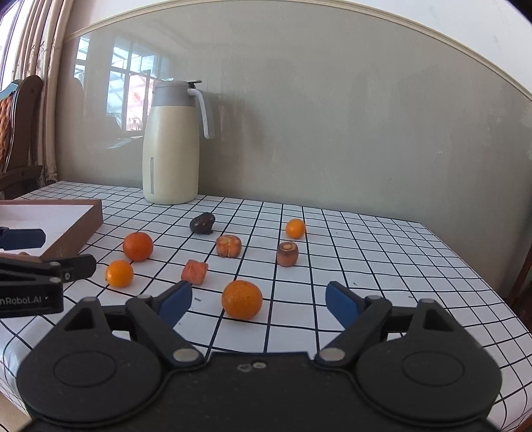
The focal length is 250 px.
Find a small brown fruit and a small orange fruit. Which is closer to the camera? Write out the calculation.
Small brown fruit: at (228, 245), depth ~ 33.5 cm
Small orange fruit: at (241, 296), depth ~ 22.0 cm
Comparison: 22.0 < 33.5
Answer: small orange fruit
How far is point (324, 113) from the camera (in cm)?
53.7
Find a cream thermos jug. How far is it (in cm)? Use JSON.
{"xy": [170, 149], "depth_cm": 47.1}
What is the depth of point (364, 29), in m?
0.438
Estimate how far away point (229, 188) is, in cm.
62.6
